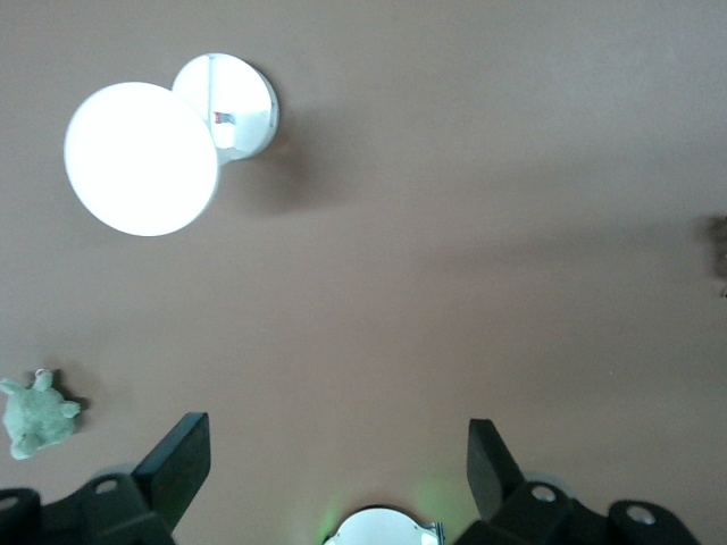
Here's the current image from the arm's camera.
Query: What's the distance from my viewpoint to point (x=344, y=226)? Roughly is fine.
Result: About 0.58 m
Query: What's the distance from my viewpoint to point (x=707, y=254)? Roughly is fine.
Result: About 0.58 m
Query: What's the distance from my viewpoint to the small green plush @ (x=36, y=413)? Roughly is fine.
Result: About 0.63 m
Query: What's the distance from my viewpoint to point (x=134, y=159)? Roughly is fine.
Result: About 0.34 m
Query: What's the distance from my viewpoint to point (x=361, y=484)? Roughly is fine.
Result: About 0.70 m
